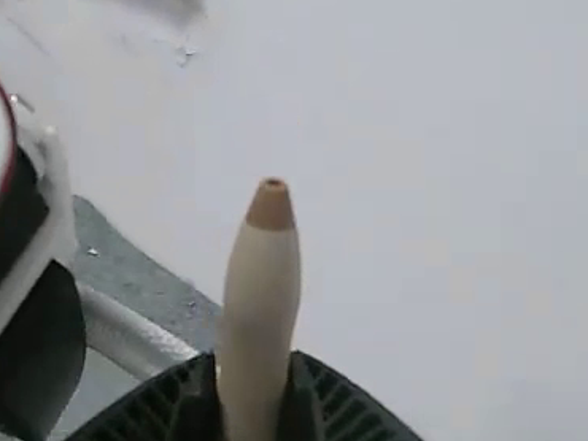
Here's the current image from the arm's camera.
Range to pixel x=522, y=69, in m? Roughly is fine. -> 0.42 m
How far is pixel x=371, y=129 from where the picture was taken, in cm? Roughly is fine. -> 48 cm
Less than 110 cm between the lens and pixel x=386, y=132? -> yep
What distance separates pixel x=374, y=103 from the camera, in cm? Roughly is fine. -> 48 cm
